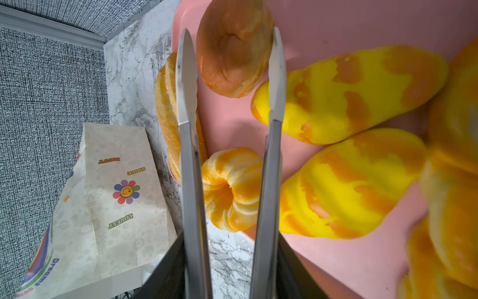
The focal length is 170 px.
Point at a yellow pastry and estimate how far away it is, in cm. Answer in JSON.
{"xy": [364, 86], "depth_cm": 10.4}
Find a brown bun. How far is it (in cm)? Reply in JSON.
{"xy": [236, 25], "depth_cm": 12.4}
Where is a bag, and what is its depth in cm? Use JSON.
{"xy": [110, 235], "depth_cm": 27.4}
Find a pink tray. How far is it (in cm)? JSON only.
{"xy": [326, 28], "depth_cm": 14.4}
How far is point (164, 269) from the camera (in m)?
0.065
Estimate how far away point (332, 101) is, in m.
0.114
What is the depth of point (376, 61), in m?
0.101
